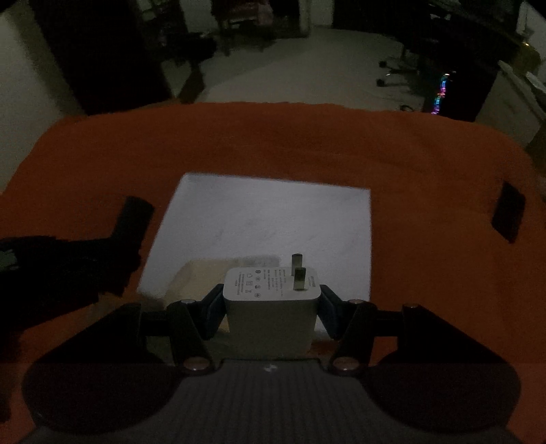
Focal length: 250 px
What's the range from the camera to the spot at pixel column 287, row 334 in metres? Digits only.
=> 0.124
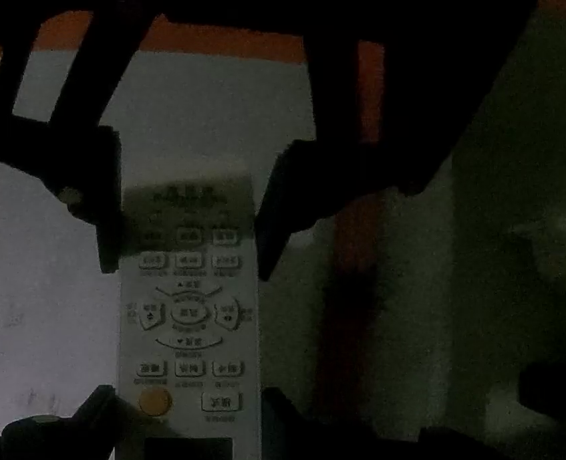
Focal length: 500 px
What's the range from the camera to the spot at pixel column 375, row 293 in metres? Digits only.
=> 0.219
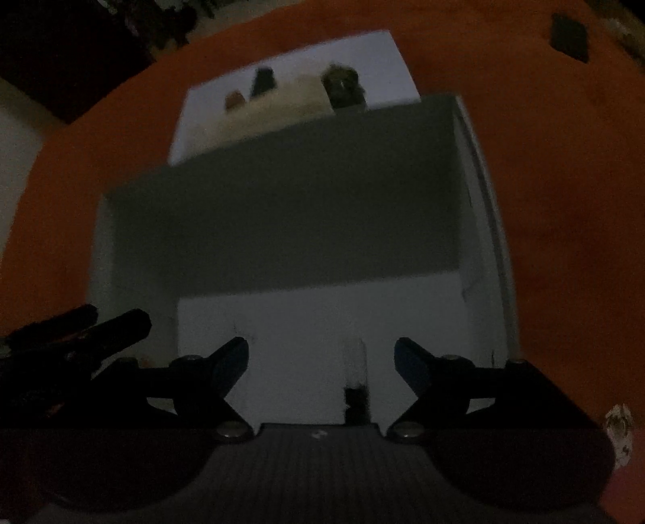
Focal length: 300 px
What's the range from the camera to the spot at pixel column 163, row 245 in metres? Digits only.
=> 0.305
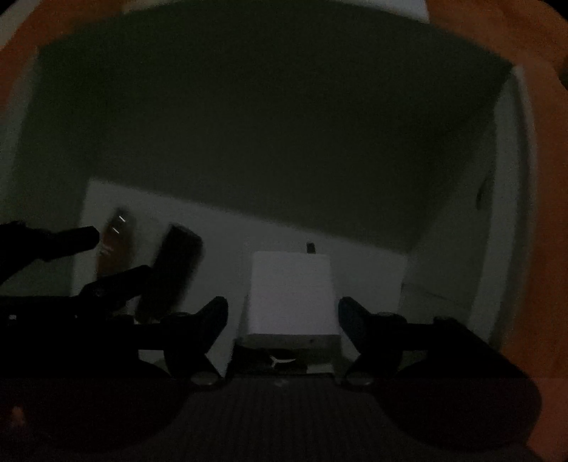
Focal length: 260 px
What's the range from the camera to the spot at pixel column 128, row 261 in metres? Digits only.
=> 0.196
